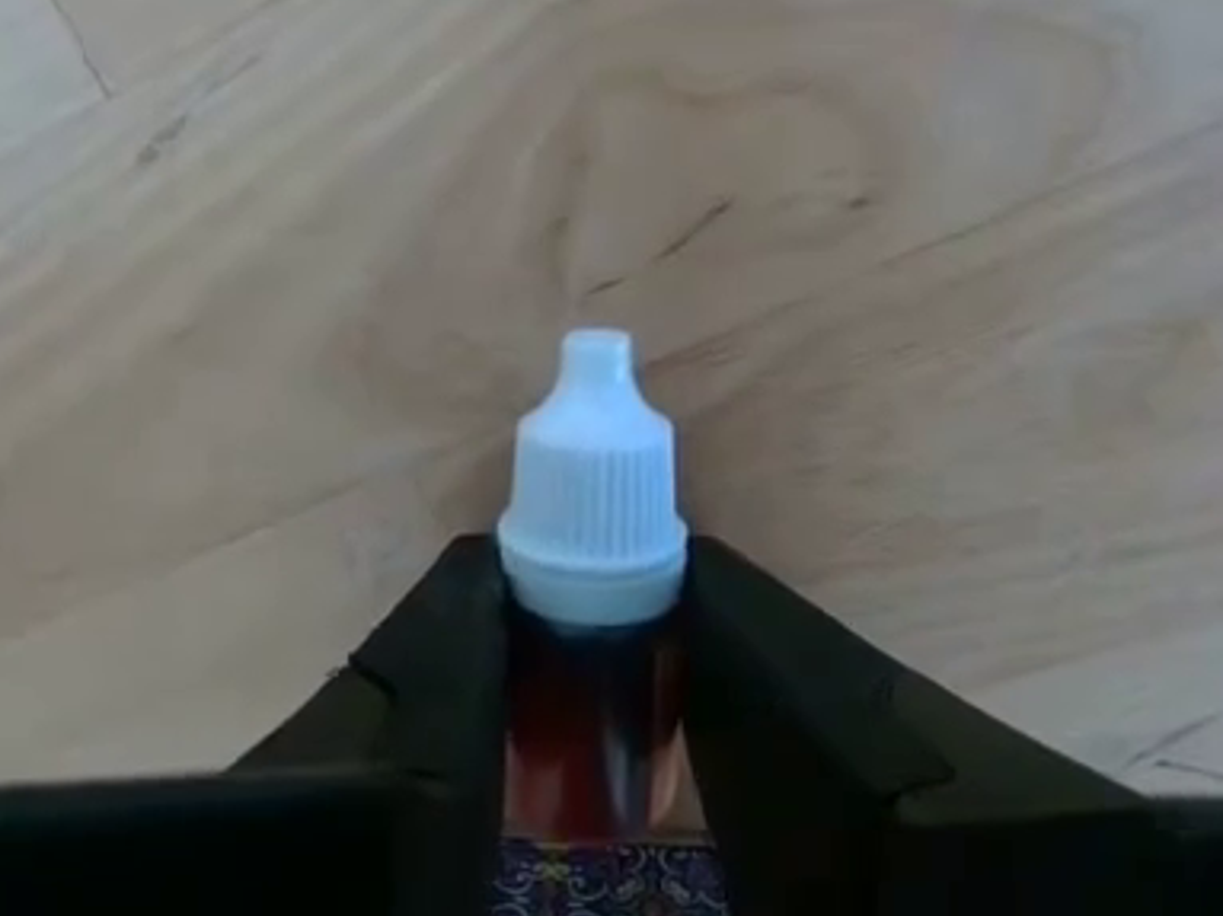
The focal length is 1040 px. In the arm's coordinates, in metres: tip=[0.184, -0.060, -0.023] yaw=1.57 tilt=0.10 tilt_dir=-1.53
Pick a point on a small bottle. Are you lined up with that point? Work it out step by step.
Small bottle: at (595, 531)
Going straight down, the gripper lands at: (595, 573)
Gap right in the image ≈ 0.000 m
Gap up in the image ≈ 0.013 m
Image right, in the arm's axes = (cos(yaw), sin(yaw)) = (cos(1.57), sin(1.57)) = (0.001, 1.000)
Image up, in the arm's axes = (-sin(yaw), cos(yaw)) = (-1.000, 0.001)
Move = gap right × image right + gap up × image up = 0.000 × (0.001, 1.000) + 0.013 × (-1.000, 0.001) = (-0.013, 0.000) m
New position = tip + move = (0.184, -0.060) + (-0.013, 0.000) = (0.171, -0.060) m
Length of the move = √((-0.013)² + 0.000²) = 0.013 m
Lined up (within 0.02 m)? 0.013 < 0.02, so yes
